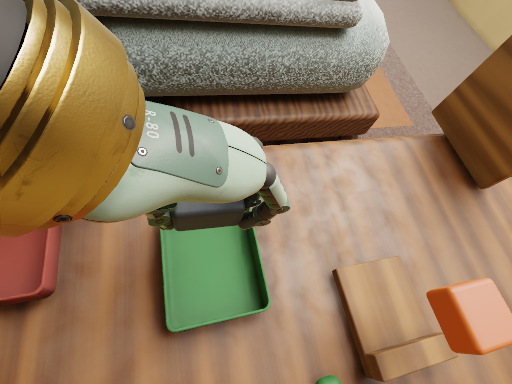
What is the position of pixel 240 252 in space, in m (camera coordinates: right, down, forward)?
(-0.020, 0.076, 0.337)

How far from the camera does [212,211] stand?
0.179 meters

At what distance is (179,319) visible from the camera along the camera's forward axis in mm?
291

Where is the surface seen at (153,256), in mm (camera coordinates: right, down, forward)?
(-123, 77, 319)

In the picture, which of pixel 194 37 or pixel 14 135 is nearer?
pixel 14 135

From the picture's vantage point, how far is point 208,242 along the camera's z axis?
33.5 centimetres

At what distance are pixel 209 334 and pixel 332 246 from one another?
19.1 cm

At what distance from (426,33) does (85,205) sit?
3.184 m

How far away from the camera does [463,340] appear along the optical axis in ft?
0.685

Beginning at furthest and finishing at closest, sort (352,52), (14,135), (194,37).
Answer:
(352,52) → (194,37) → (14,135)

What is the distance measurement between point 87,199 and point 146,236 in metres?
0.281

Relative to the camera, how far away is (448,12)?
2.696m

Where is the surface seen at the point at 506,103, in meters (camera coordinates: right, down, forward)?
(0.387, -0.137, 0.412)

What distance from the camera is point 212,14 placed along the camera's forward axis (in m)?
0.841

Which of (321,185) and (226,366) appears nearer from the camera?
(226,366)

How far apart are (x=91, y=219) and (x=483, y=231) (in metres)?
0.539

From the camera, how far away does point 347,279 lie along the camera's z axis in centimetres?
33.3

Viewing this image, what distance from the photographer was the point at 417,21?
249.2 cm

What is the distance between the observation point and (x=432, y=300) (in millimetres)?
232

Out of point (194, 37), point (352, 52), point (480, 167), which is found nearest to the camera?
point (480, 167)

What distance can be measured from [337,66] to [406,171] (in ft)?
2.733

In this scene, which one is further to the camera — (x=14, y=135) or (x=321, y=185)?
(x=321, y=185)

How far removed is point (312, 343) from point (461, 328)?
153 mm
